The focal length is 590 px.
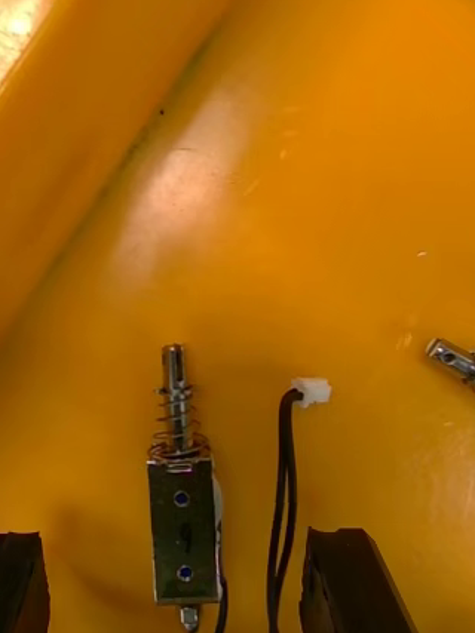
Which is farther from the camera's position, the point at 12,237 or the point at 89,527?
the point at 89,527

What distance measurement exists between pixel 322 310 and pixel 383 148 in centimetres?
4.0

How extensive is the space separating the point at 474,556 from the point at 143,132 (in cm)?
12.6

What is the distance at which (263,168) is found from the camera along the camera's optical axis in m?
0.134

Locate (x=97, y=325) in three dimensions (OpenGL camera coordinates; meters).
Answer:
(-0.032, -0.002, -0.133)

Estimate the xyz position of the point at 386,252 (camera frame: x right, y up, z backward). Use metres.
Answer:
(0.034, 0.015, -0.138)

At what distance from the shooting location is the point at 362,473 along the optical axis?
142mm

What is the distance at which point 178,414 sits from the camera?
0.426 feet

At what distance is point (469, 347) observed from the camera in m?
0.142

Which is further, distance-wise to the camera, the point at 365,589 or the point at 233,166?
the point at 233,166

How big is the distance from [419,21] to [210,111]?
53 mm

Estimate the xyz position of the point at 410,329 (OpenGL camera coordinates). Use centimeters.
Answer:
(4.0, -0.3, -14.0)

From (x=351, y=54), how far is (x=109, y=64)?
68mm

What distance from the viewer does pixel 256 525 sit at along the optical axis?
0.462 ft

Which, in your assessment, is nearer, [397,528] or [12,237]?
[12,237]

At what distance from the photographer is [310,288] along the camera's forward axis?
0.137 m

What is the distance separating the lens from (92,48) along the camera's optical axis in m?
0.081

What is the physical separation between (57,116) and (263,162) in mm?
60

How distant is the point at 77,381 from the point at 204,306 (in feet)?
0.112

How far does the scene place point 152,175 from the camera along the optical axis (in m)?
0.131

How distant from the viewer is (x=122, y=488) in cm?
13.7
